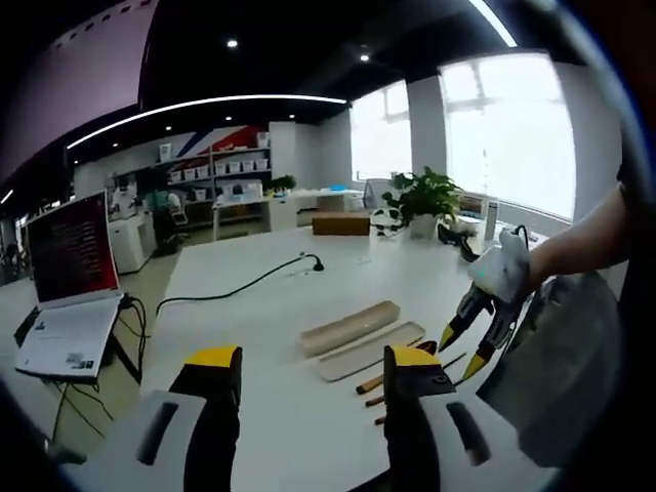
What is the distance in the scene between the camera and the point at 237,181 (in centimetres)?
522.2

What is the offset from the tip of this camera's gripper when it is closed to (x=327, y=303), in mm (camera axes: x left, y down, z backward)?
(-19, 91, -424)

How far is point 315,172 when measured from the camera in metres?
6.173

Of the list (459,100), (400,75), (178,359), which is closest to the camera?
(178,359)

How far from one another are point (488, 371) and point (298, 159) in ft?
20.801

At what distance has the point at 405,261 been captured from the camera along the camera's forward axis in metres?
0.785

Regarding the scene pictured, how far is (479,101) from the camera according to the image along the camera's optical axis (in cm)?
175.3

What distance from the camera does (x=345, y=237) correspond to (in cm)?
109.8

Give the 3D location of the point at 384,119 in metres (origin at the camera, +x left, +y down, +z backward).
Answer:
(-1.237, -2.507, -3.527)

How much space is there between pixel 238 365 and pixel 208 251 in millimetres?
999

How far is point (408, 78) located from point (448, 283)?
375.9cm

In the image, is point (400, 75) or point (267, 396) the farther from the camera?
point (400, 75)

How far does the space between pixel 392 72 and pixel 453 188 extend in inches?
137.54

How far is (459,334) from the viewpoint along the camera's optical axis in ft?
0.871

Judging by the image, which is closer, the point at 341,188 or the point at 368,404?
the point at 368,404

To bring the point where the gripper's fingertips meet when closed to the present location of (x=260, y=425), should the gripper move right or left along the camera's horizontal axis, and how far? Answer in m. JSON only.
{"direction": "left", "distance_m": 0.085}

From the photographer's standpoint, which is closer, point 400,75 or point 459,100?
point 459,100

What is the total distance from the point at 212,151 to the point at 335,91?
136.84 inches

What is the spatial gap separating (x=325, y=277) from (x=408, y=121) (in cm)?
359.9

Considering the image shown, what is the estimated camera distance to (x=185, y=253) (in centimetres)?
94.4

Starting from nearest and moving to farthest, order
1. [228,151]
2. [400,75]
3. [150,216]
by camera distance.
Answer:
1. [400,75]
2. [150,216]
3. [228,151]

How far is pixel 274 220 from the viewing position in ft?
10.439

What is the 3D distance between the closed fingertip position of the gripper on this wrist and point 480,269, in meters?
0.207

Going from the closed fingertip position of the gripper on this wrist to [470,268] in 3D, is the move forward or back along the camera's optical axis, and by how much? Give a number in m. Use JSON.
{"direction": "forward", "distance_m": 0.095}

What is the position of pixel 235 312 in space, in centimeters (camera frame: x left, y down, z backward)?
(22.0, 16.2, -51.1)

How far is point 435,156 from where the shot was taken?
8.660 ft

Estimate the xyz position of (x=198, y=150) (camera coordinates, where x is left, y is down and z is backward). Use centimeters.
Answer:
(337.1, -271.5, -481.9)
